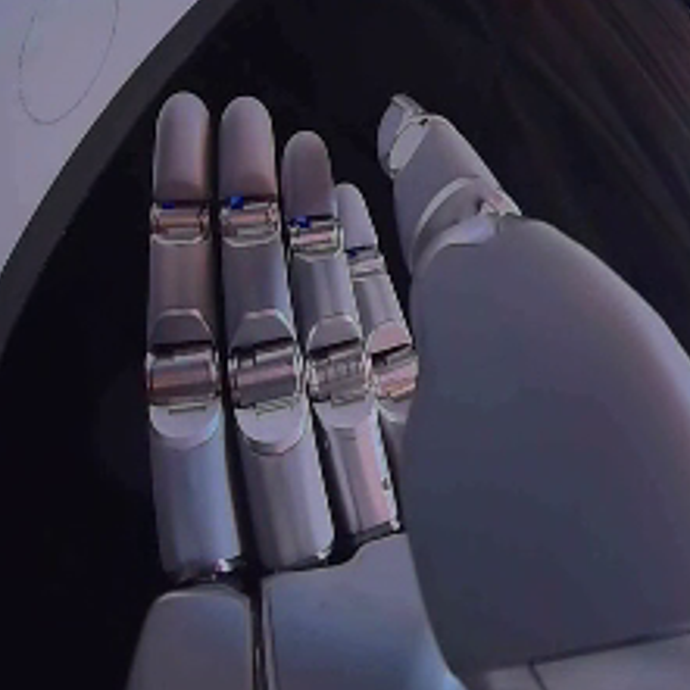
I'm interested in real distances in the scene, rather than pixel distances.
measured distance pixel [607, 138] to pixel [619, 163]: 73 millimetres
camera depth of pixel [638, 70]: 1241 millimetres
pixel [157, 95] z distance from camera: 278 millimetres
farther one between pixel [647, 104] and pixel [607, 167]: pixel [647, 104]
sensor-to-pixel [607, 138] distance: 993 millimetres
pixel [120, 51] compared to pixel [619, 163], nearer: pixel [120, 51]
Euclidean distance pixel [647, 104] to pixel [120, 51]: 1732 millimetres
